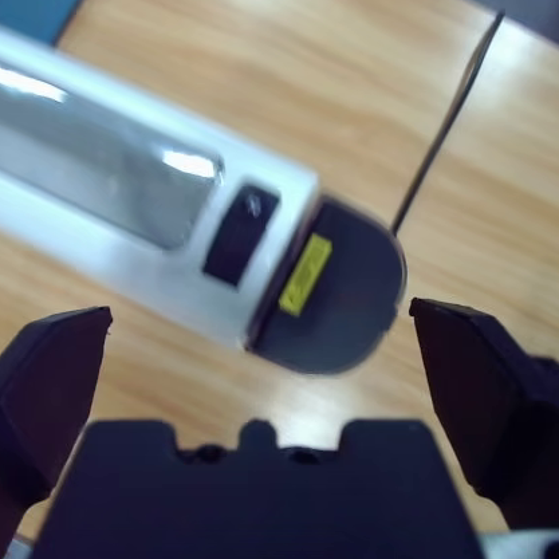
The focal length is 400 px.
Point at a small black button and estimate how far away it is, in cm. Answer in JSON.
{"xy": [240, 231], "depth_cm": 17.6}
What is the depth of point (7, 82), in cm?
18.0
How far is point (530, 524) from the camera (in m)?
0.079
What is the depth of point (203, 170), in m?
0.178
